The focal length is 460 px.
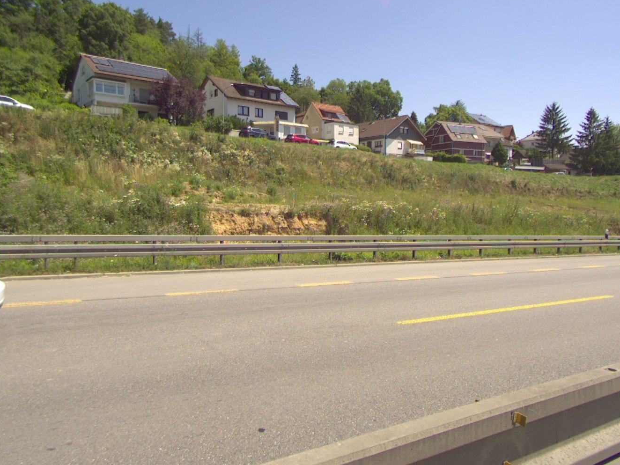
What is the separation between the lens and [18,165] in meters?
23.4

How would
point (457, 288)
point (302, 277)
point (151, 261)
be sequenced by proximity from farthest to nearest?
1. point (151, 261)
2. point (302, 277)
3. point (457, 288)

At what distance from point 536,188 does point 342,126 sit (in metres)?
31.5

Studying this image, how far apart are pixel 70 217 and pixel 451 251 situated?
14.8 metres

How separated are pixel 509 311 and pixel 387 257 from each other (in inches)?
352

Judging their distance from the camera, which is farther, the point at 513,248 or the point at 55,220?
the point at 513,248

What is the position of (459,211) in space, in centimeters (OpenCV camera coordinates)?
(843, -114, 2685)

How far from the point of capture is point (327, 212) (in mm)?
22446

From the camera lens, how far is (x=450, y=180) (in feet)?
190

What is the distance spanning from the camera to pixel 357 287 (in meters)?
9.85

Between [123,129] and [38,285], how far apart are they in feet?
96.1

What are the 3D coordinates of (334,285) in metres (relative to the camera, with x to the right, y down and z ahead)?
(0.52, 1.10, 10.11)

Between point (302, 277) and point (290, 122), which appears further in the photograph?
point (290, 122)

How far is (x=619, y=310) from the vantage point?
27.0 ft

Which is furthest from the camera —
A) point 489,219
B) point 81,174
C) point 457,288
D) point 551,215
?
point 551,215

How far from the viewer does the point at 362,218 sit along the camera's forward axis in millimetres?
21872

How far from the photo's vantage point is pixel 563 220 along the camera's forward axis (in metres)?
33.2

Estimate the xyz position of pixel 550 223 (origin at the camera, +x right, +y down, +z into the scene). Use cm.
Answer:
(1581, -58, 3163)

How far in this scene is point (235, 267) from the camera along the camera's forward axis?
1282 centimetres

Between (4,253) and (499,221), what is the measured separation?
2821cm

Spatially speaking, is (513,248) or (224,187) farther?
(224,187)

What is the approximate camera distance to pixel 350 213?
22396 millimetres

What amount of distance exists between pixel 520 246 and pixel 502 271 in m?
9.89
